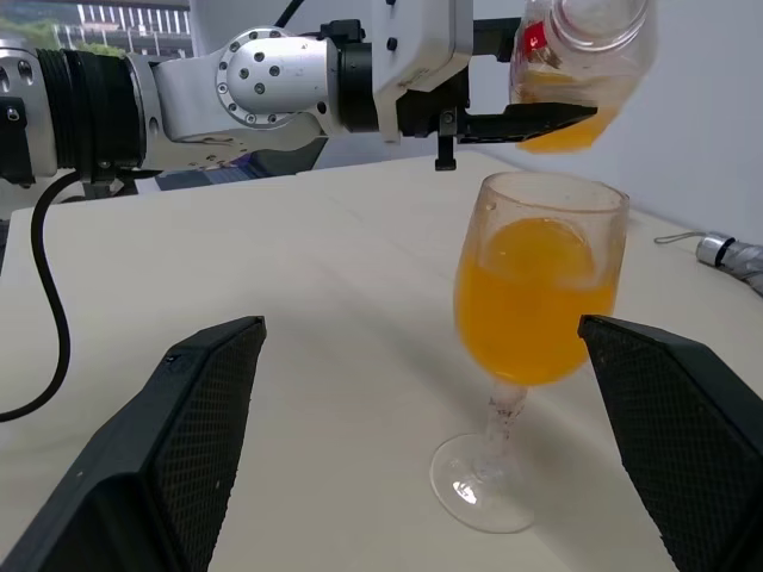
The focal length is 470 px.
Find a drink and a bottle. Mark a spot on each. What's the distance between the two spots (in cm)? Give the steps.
Drink: at (526, 291), depth ≈ 19.2 cm
Bottle: at (584, 53), depth ≈ 20.7 cm
Gap across the image ≈ 11.1 cm
Depth gap = 20.7 − 19.2 = 1.5 cm
Distance = √(gap across the image² + depth gap²) = √(11.1² + 1.5²) = 11.2 cm
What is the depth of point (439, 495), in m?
0.26
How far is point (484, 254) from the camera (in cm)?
20.2
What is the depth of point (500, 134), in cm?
24.2
